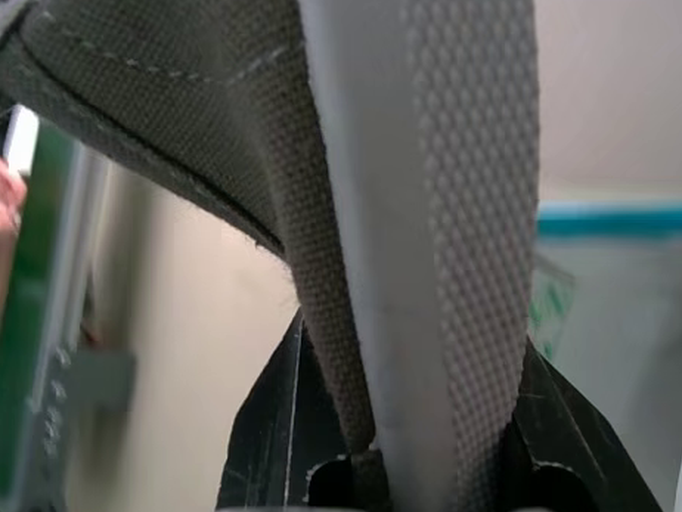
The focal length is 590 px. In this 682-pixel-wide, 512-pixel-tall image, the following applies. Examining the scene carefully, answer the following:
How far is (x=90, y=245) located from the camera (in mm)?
391

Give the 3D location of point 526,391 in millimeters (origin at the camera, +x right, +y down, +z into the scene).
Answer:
(22, 16, 69)

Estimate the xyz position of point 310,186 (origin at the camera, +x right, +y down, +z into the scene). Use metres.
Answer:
(-0.003, -0.008, 0.067)

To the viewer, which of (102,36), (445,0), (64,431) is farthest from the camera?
(64,431)

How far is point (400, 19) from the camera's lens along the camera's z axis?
58 mm

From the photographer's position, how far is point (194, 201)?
9.2 cm

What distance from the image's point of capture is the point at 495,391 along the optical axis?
0.062 m

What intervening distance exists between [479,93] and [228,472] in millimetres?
48

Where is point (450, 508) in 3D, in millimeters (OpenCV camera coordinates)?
(12, 27, 61)

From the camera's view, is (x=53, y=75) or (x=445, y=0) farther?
(x=53, y=75)

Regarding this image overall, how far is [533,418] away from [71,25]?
79 millimetres

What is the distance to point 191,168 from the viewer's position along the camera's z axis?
88 millimetres

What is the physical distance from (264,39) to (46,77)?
3.9 centimetres

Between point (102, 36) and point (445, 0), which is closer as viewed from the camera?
point (445, 0)

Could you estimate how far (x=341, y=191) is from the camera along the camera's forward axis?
62 mm

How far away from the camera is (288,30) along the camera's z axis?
0.216ft

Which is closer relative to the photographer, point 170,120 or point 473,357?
point 473,357

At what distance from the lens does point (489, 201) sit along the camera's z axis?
6.3 centimetres

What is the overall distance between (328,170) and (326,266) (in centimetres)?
1.1

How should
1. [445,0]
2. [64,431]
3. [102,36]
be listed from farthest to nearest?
[64,431] > [102,36] > [445,0]

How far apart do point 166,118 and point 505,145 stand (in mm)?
49

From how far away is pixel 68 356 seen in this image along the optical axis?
15.22 inches

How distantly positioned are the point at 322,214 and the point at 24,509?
0.411 metres
